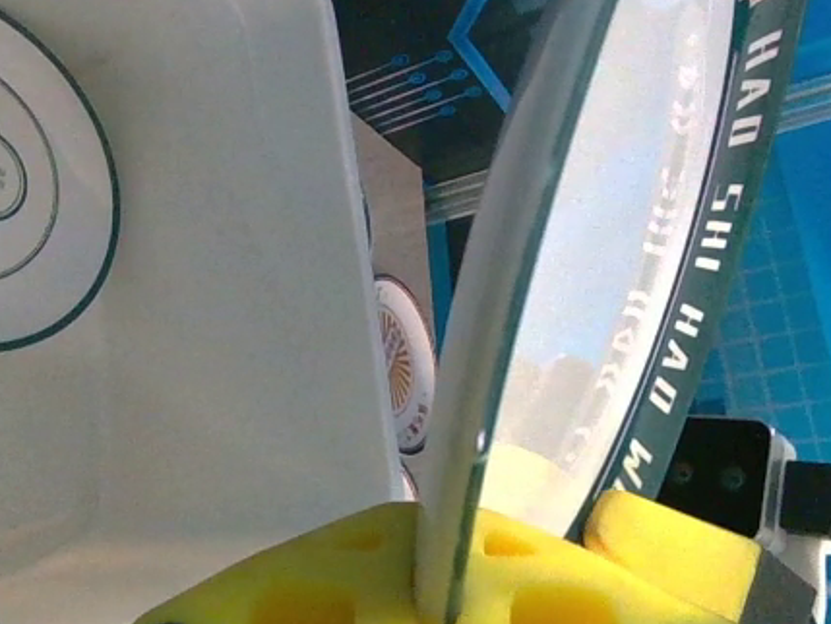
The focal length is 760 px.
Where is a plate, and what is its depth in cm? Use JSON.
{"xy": [41, 177], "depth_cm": 41.2}
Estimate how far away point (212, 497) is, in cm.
40.1
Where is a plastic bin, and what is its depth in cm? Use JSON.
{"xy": [2, 504], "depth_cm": 36.9}
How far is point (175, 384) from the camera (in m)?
0.422
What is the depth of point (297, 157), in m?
0.404
